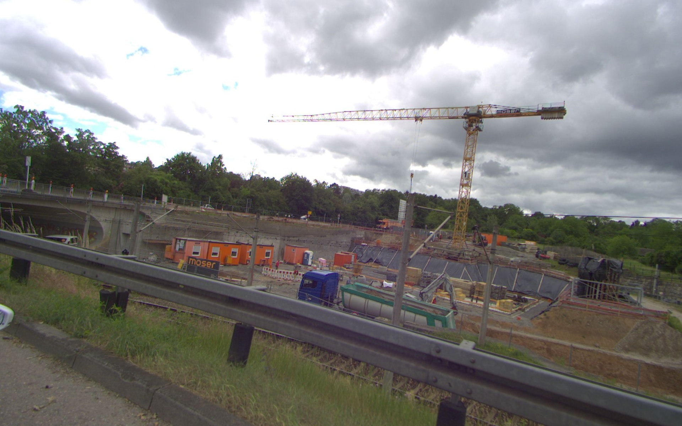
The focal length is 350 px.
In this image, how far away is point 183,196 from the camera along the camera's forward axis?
219 ft

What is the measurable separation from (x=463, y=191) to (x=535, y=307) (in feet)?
89.9

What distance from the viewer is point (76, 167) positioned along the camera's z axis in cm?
5125

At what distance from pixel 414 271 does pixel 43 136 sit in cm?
5490

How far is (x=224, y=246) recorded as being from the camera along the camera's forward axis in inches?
1735

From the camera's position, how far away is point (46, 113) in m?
48.6

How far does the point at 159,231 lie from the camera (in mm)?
43534

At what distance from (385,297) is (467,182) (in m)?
47.9

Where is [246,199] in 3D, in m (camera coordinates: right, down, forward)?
(-21.41, -4.88, 78.30)

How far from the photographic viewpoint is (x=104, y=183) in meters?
55.1

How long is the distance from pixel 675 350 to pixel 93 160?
3136 inches

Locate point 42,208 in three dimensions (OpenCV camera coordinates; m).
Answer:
(-33.61, -1.47, 39.24)

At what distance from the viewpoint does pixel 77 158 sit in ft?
165

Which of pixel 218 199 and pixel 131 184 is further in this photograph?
pixel 218 199

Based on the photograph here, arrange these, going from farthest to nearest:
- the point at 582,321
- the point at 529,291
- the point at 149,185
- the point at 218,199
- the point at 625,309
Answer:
1. the point at 218,199
2. the point at 149,185
3. the point at 529,291
4. the point at 625,309
5. the point at 582,321

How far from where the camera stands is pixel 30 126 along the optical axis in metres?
46.1

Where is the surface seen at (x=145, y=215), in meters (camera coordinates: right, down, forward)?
(-26.12, -0.92, 46.36)

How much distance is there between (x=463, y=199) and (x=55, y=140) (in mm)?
68361

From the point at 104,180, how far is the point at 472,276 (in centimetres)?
6201

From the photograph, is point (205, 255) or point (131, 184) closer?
point (205, 255)

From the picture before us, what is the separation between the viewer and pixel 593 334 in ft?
108

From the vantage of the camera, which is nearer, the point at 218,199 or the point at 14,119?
the point at 14,119

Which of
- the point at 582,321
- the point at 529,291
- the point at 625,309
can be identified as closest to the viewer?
the point at 582,321
